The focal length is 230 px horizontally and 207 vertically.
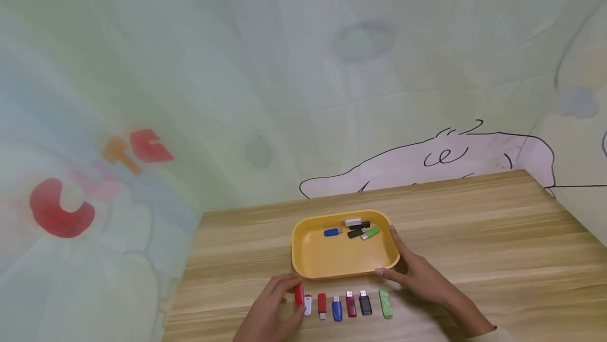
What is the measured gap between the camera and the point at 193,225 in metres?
0.661

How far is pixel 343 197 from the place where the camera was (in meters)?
0.704

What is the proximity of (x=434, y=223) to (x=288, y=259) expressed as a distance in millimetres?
391

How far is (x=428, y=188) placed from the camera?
0.678 meters

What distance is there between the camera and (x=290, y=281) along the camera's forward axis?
1.428ft

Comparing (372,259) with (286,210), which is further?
(286,210)

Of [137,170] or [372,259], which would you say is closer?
[137,170]

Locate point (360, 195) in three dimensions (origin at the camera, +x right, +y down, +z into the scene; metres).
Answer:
(0.144, 0.083, 0.702)

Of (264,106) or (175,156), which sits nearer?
(264,106)

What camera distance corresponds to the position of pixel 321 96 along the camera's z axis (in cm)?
46.4

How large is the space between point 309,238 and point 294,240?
6.7cm

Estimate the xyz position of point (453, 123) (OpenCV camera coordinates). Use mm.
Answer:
(331, -125, 547)

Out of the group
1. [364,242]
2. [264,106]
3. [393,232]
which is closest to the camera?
[264,106]

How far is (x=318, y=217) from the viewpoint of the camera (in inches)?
24.46

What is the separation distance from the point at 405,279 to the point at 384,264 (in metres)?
0.096

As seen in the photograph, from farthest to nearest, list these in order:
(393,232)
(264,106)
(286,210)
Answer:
(286,210)
(393,232)
(264,106)

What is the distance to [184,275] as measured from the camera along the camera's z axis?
58.1 centimetres

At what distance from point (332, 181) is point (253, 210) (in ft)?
0.835

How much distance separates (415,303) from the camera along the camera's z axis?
485mm

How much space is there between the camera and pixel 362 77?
17.42 inches

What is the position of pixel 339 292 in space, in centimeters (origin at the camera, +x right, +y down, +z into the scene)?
(6.0, 30.1, 52.0)

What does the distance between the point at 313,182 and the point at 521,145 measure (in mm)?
560

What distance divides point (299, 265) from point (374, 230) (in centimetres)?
21.7
